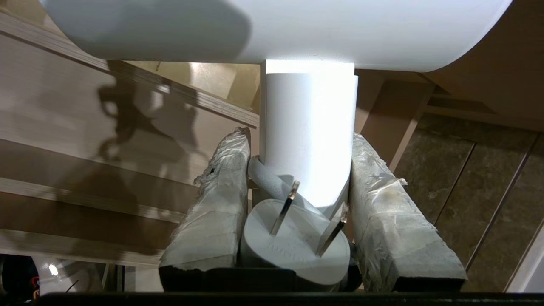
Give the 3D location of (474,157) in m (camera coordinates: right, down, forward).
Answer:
(0.379, 0.007, 0.514)

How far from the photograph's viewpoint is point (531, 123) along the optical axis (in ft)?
1.349

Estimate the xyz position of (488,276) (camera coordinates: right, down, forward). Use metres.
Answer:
(0.350, 0.200, 0.442)

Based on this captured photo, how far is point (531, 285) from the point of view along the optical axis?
1.379 feet

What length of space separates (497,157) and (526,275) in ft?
0.622

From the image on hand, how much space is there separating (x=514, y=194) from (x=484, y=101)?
0.532 feet

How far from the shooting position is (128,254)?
0.315 m

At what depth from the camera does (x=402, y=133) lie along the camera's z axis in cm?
53.1

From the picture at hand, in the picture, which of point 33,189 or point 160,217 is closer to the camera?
point 33,189

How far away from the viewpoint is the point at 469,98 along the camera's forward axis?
17.50 inches

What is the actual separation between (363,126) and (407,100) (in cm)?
12.6

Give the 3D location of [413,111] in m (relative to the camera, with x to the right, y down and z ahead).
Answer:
(0.267, -0.082, 0.524)

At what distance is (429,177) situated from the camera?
0.582 m

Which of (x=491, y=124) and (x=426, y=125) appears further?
(x=426, y=125)

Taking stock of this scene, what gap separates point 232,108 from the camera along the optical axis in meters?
0.424

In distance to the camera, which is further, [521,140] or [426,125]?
[426,125]

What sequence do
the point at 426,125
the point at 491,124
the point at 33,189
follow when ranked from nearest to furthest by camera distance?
the point at 33,189
the point at 491,124
the point at 426,125

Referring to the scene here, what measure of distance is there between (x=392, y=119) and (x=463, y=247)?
0.270m

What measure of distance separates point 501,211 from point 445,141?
0.579 feet

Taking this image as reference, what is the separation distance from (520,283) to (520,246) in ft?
0.188

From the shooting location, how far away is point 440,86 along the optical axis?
46.2 centimetres

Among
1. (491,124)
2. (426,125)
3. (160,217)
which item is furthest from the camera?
(426,125)

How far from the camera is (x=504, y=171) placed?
0.462 metres
